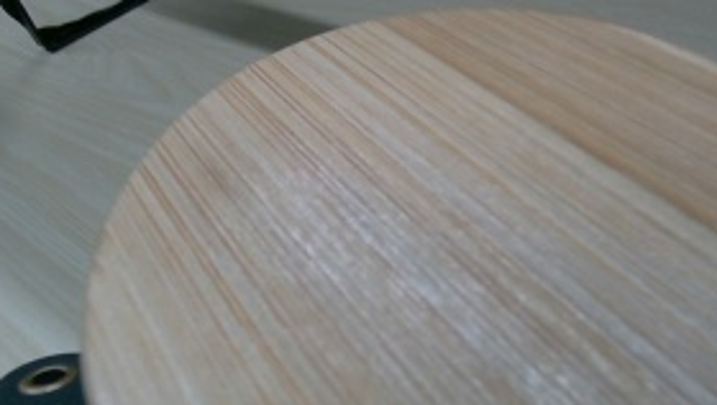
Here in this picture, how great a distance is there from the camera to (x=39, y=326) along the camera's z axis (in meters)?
0.22

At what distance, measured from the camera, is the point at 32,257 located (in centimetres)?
24.8

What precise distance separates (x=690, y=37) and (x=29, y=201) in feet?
1.16

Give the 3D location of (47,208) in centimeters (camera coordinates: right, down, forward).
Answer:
(-14.6, 0.3, 27.0)

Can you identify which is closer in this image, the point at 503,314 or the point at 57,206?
the point at 503,314

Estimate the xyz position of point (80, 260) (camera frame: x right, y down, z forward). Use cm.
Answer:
(-11.8, 2.5, 24.3)

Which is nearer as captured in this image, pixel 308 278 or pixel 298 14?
pixel 308 278

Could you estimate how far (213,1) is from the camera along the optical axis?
15.87 inches

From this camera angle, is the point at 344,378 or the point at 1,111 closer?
the point at 344,378

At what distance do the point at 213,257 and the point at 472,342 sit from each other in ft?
0.11

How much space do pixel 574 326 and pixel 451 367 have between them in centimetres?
1.5

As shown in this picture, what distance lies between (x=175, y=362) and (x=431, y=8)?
0.33 meters

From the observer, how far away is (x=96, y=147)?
30.0 cm

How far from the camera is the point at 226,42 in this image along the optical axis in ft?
1.18

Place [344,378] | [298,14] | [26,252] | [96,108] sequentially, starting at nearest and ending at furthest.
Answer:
[344,378] < [26,252] < [96,108] < [298,14]

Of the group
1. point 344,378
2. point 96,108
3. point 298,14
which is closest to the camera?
point 344,378

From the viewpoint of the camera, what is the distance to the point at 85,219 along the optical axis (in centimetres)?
26.1

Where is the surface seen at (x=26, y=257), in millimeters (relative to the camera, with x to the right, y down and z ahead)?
(-143, 24, 249)

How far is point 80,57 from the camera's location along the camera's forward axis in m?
0.37

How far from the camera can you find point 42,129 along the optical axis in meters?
0.32

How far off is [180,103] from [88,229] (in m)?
0.09

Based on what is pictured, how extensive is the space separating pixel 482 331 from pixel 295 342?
0.070 ft

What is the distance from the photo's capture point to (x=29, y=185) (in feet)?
0.93
